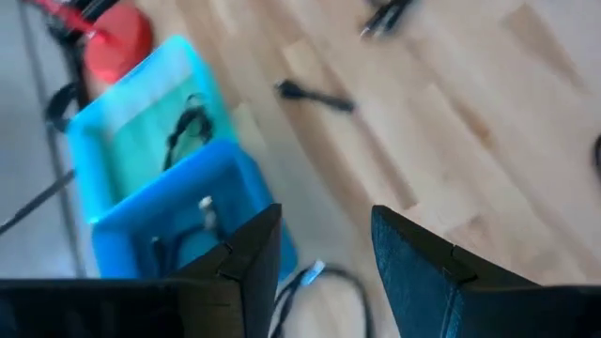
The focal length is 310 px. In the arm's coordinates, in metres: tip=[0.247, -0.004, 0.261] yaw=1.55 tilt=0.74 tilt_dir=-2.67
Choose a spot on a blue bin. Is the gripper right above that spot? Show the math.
Blue bin: pixel (218, 174)
Going straight down, the gripper lands at: (406, 249)
Gap right in the image ≈ -0.247 m
Gap up in the image ≈ 0.110 m
Image right, in the arm's axes = (cos(yaw), sin(yaw)) = (cos(1.55), sin(1.55)) = (0.021, 1.000)
Image up, in the arm's axes = (-sin(yaw), cos(yaw)) = (-1.000, 0.021)
Move = gap right × image right + gap up × image up = -0.247 × (0.021, 1.000) + 0.110 × (-1.000, 0.021) = (-0.115, -0.245) m
New position = tip + move = (0.247, -0.004) + (-0.115, -0.245) = (0.132, -0.249) m
Distance to move = √((-0.115)² + (-0.245)²) = 0.271 m
Lined up (within 0.02 m)? 0.271 ≥ 0.02, so no
